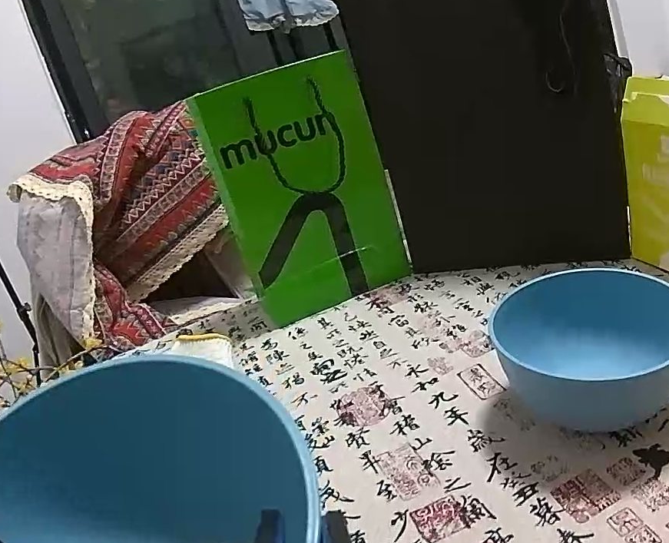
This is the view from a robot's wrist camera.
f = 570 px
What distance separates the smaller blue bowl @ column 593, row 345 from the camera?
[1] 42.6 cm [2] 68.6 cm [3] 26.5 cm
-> 1
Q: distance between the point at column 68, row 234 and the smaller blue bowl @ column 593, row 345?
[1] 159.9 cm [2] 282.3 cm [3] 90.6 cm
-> 3
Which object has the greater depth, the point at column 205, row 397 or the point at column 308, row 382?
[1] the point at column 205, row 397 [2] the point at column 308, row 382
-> 2
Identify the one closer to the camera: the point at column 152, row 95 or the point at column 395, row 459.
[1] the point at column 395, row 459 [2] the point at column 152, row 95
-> 1
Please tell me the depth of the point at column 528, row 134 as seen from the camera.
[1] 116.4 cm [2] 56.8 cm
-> 2
